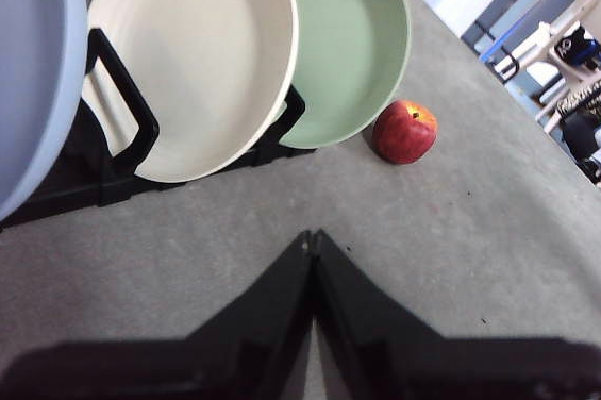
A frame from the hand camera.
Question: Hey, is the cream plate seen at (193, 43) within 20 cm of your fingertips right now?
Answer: no

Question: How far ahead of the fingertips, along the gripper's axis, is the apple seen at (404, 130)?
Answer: 16.6 in

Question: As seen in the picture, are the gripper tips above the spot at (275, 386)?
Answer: yes

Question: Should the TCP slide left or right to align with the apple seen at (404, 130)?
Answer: right

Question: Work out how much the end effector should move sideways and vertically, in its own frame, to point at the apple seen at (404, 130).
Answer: 4.1 in right, then 4.1 in down

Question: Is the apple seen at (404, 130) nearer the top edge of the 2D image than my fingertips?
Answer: yes

